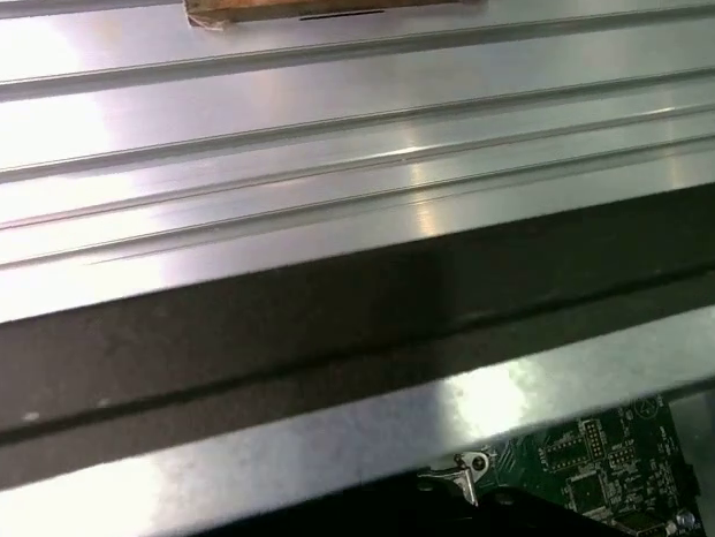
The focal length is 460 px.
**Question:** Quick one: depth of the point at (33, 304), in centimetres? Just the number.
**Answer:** 19.1

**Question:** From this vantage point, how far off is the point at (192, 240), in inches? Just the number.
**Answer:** 8.2

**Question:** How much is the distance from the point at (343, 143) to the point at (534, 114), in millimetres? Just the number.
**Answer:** 105

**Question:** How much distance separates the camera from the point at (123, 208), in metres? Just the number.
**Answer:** 0.204

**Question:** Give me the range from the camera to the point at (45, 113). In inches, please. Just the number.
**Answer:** 8.0

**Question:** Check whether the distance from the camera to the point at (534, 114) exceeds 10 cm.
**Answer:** Yep

